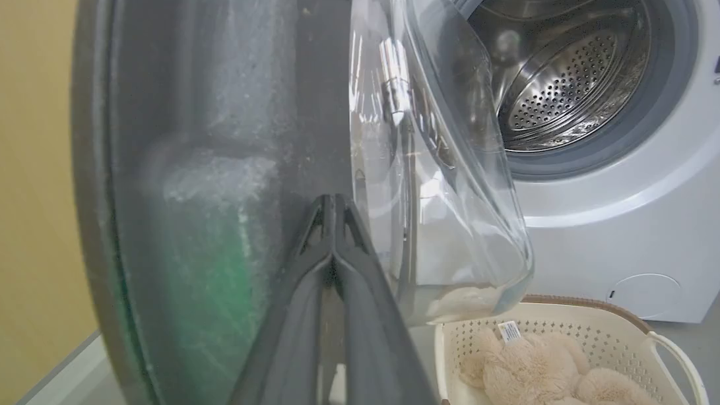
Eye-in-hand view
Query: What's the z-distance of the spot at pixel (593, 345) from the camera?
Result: 528 millimetres.
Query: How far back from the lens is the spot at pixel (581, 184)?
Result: 522 millimetres.
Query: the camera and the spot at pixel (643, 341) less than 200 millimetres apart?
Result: Nope.
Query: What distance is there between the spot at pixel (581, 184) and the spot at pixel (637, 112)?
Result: 126 millimetres.
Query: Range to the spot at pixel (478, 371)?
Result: 542 millimetres.
